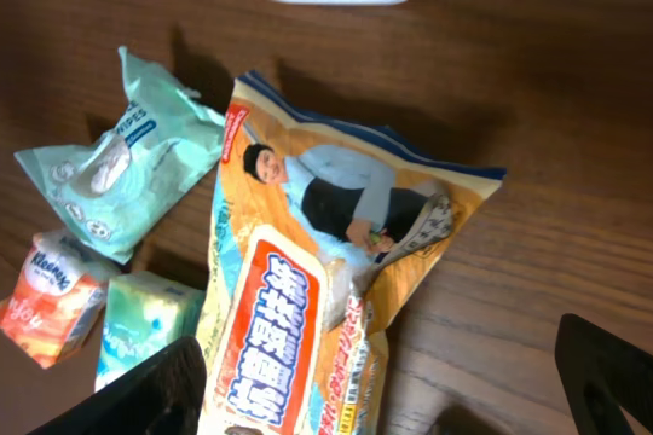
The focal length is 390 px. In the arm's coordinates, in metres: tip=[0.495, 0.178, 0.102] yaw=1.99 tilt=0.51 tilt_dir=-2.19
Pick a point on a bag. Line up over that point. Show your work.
Bag: pixel (45, 315)
Spot straight below the gripper: (425, 287)
Error right in the picture ≈ -0.220 m
Error up in the picture ≈ -0.025 m
Picture right, in the arm's axes = (cos(yaw), sin(yaw)) = (cos(1.99), sin(1.99)) = (-0.407, 0.913)
Picture up, in the arm's axes = (-sin(yaw), cos(yaw)) = (-0.913, -0.407)
Move = error right × picture right + error up × picture up = -0.220 × (-0.407, 0.913) + (-0.025) × (-0.913, -0.407) = (0.112, -0.191) m
Goal = tip + move = (0.495, 0.178) + (0.112, -0.191) = (0.607, -0.013) m
Length of the move = √(0.112² + (-0.191)²) = 0.221 m
Lined up to begin with (within 0.02 m)? 0.221 ≥ 0.02, so no
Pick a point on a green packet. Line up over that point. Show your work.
Green packet: pixel (111, 183)
Spot straight below the gripper: (425, 287)
Error right in the picture ≈ -0.159 m
Error up in the picture ≈ 0.051 m
Picture right, in the arm's axes = (cos(yaw), sin(yaw)) = (cos(1.99), sin(1.99)) = (-0.407, 0.913)
Picture up, in the arm's axes = (-sin(yaw), cos(yaw)) = (-0.913, -0.407)
Move = error right × picture right + error up × picture up = -0.159 × (-0.407, 0.913) + 0.051 × (-0.913, -0.407) = (0.018, -0.166) m
Goal = tip + move = (0.495, 0.178) + (0.018, -0.166) = (0.513, 0.012) m
Length of the move = √(0.018² + (-0.166)²) = 0.167 m
Lined up to begin with (within 0.02 m)? 0.167 ≥ 0.02, so no
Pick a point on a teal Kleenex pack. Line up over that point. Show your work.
Teal Kleenex pack: pixel (155, 306)
Spot straight below the gripper: (425, 287)
Error right in the picture ≈ -0.141 m
Error up in the picture ≈ -0.014 m
Picture right, in the arm's axes = (cos(yaw), sin(yaw)) = (cos(1.99), sin(1.99)) = (-0.407, 0.913)
Picture up, in the arm's axes = (-sin(yaw), cos(yaw)) = (-0.913, -0.407)
Move = error right × picture right + error up × picture up = -0.141 × (-0.407, 0.913) + (-0.014) × (-0.913, -0.407) = (0.070, -0.123) m
Goal = tip + move = (0.495, 0.178) + (0.070, -0.123) = (0.565, 0.055) m
Length of the move = √(0.070² + (-0.123)²) = 0.142 m
Lined up to begin with (within 0.02 m)? 0.142 ≥ 0.02, so no
